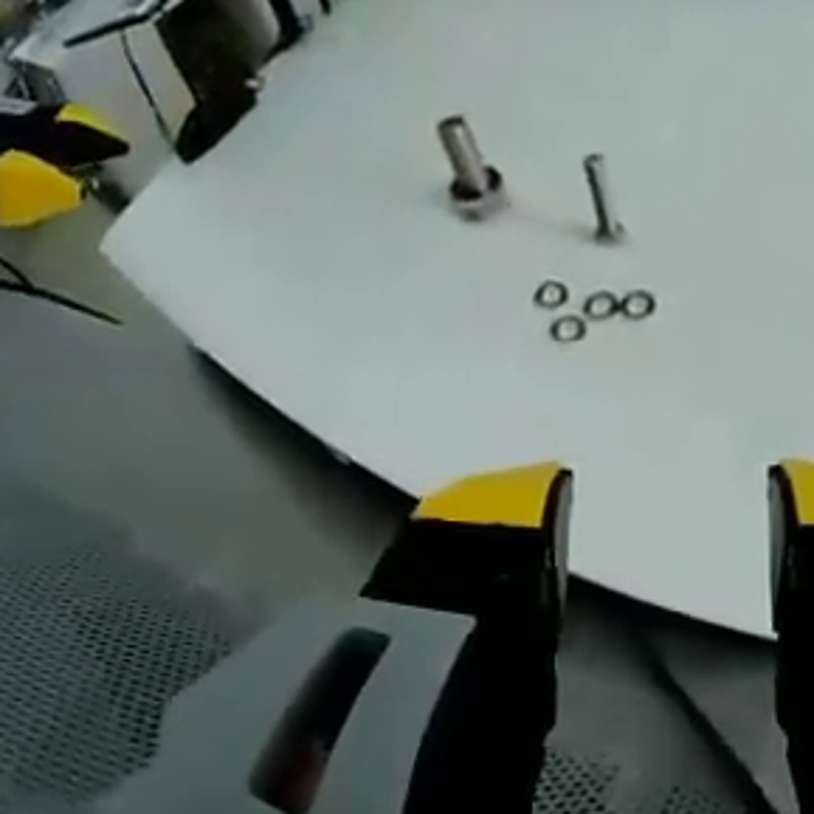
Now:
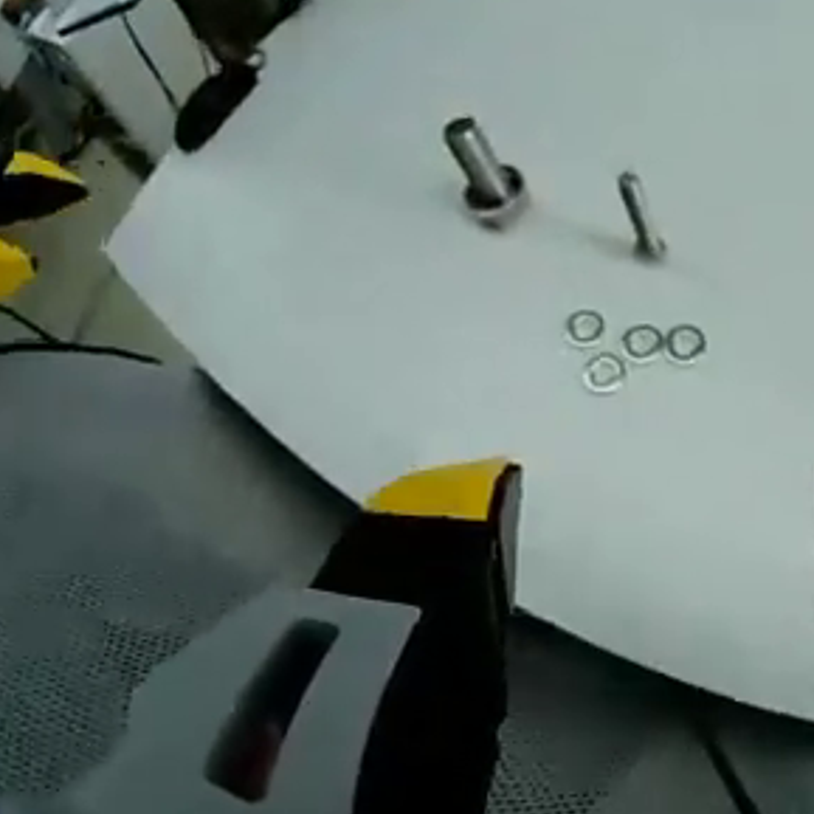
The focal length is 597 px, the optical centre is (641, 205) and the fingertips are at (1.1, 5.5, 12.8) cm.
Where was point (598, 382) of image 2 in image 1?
[562, 339]
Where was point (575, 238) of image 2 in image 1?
[546, 226]
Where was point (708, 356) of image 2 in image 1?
[659, 315]
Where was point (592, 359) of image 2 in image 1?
[558, 320]
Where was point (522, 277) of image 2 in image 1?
[496, 258]
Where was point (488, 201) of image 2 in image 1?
[470, 193]
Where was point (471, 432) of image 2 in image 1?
[447, 383]
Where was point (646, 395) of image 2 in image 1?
[605, 349]
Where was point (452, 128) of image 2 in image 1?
[444, 124]
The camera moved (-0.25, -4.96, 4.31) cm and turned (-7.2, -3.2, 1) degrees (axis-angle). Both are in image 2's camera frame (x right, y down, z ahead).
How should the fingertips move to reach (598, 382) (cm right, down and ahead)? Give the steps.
In image 1: (562, 339)
Lens distortion: small
Without the rotation = (562, 339) rotated by (7.2, 3.2, -1) degrees = (599, 262)
Parallax in y = 262 - 382 = -120 px
Pixels from centre = 262 - 205 = 57 px
Depth = (focal length · move down - pixels from centre · move ahead) / parallax = (597 · (-4.96) - 57 · 4.31) / (-120) = (-2961.12 - 245.67) / (-120) = -3206.79 / (-120) = 26.7 cm
Right of the camera ≈ -2.0 cm
Down from the camera ≈ 8.2 cm
From the fingertips = (right, down, depth) - fingertips = (-2.0, 8.2, 26.7) - (1.1, 5.5, 12.8) = (-3.1, 2.7, 13.9) cm
Would closing now pinch that exact spot? no
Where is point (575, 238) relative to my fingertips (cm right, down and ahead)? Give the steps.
In image 1: (546, 226)
Lens distortion: small
Without the rotation = (546, 226) rotated by (7.2, 3.2, -1) degrees = (579, 152)
Parallax in y = 152 - 238 = -86 px
Pixels from centre = 152 - 205 = -53 px
Depth = (focal length · move down - pixels from centre · move ahead) / parallax = (597 · (-4.96) - (-53) · 4.31) / (-86) = (-2961.12 - (-228.43)) / (-86) = -2732.69 / (-86) = 31.8 cm
Right of the camera = (x - centre x) · depth / focal length = (575 - 641) · 31.8 / 597 = -3.5 cm
Down from the camera = (y - centre y) · depth / focal length = (238 - 205) · 31.8 / 597 = 1.8 cm
From the fingertips = (right, down, depth) - fingertips = (-3.5, 1.8, 31.8) - (1.1, 5.5, 12.8) = (-4.6, -3.7, 19.0) cm
Would closing now pinch that exact spot? no
